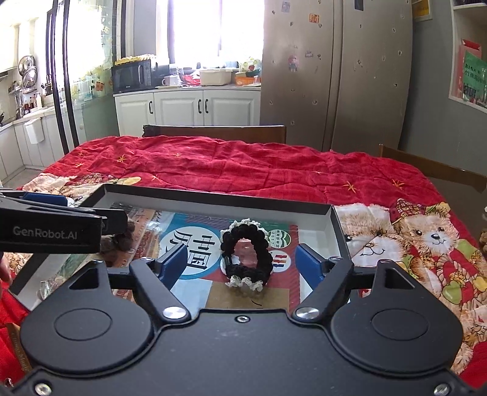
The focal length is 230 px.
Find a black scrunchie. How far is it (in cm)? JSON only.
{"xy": [261, 273], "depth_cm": 18.5}
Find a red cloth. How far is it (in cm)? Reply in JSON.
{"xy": [274, 171], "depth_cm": 41.4}
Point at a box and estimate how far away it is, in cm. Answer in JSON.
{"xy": [190, 217], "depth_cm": 28.1}
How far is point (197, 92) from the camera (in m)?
1.61
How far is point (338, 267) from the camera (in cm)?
8.4
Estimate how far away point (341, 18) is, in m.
0.88
